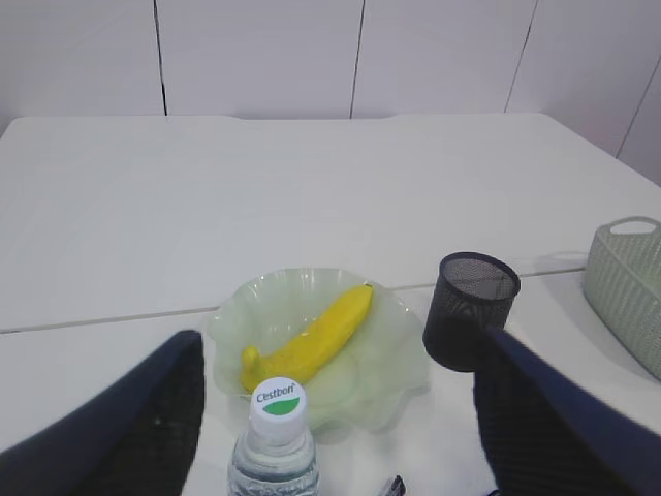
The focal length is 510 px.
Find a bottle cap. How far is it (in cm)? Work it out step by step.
Pixel: (277, 397)
Endpoints: (250, 410), (305, 410)
Size in the image = 305 - 250 = 55 px
Real size: about 3.1 cm
Distance = focal length * real size / size in the image = 510 * 3.1 / 55 = 28.7 cm
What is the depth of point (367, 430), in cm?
48.3
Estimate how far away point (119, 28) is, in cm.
94.5
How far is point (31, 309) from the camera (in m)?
0.578
